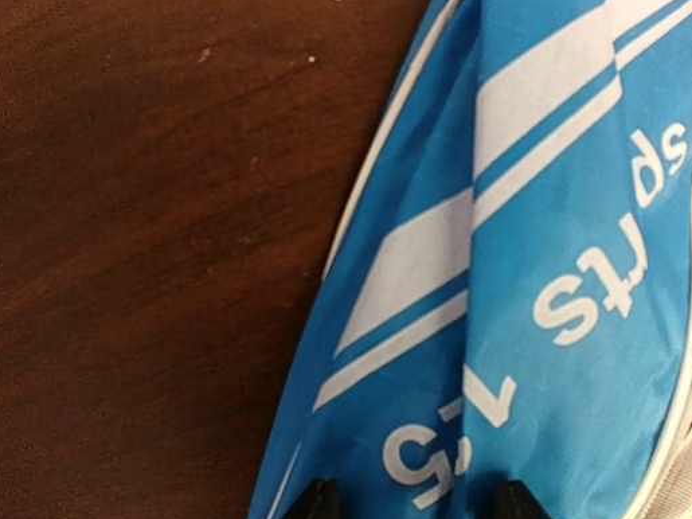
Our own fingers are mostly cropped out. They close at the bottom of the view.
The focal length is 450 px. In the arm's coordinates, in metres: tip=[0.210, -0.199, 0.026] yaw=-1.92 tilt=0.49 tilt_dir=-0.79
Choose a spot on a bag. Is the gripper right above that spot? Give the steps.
Bag: pixel (548, 231)
Where the gripper would land: (410, 491)
Error right in the image ≈ 0.034 m
Error up in the image ≈ 0.062 m
Image right, in the arm's axes = (cos(yaw), sin(yaw)) = (cos(-1.92), sin(-1.92)) = (-0.342, -0.940)
Image up, in the arm's axes = (-sin(yaw), cos(yaw)) = (0.940, -0.342)
Move = error right * image right + error up * image up = 0.034 * (-0.342, -0.940) + 0.062 * (0.940, -0.342) = (0.047, -0.053) m
Target = tip + move = (0.210, -0.199) + (0.047, -0.053) = (0.257, -0.252) m
Distance to move = sqrt(0.047^2 + (-0.053)^2) = 0.071 m
Lined up (within 0.02 m)? 0.071 >= 0.02, so no
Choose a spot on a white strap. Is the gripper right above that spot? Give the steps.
White strap: pixel (679, 498)
Where the gripper would land: (410, 491)
Error right in the image ≈ 0.105 m
Error up in the image ≈ -0.031 m
Image right, in the arm's axes = (cos(yaw), sin(yaw)) = (cos(-1.92), sin(-1.92)) = (-0.342, -0.940)
Image up, in the arm's axes = (-sin(yaw), cos(yaw)) = (0.940, -0.342)
Move = error right * image right + error up * image up = 0.105 * (-0.342, -0.940) + (-0.031) * (0.940, -0.342) = (-0.065, -0.088) m
Target = tip + move = (0.210, -0.199) + (-0.065, -0.088) = (0.145, -0.287) m
Distance to move = sqrt((-0.065)^2 + (-0.088)^2) = 0.109 m
Lined up (within 0.02 m)? 0.109 >= 0.02, so no
